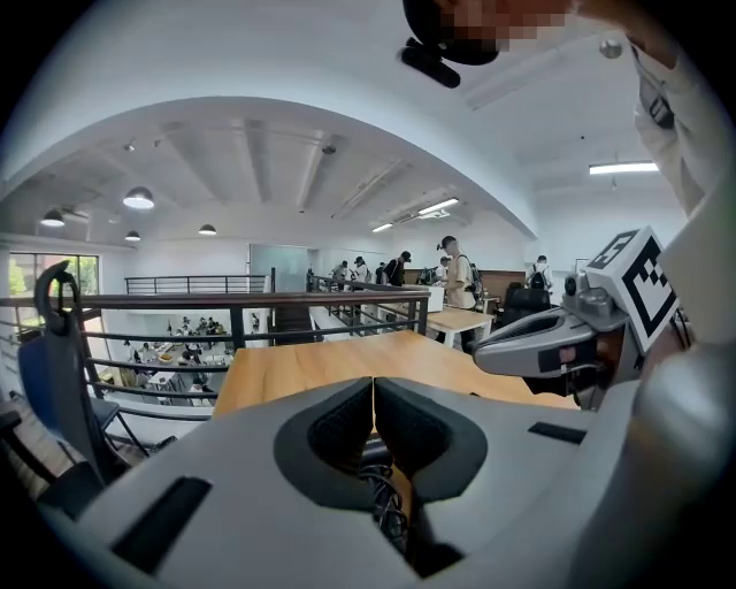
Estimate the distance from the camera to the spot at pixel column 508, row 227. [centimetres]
341.4 centimeters

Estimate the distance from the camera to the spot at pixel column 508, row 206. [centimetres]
184.5 centimeters

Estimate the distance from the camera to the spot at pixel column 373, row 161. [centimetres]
318.3 centimeters

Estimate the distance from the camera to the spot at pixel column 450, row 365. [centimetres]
65.6 centimeters

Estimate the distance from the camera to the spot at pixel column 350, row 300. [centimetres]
102.4 centimeters

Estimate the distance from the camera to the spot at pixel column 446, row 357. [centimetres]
73.4 centimeters

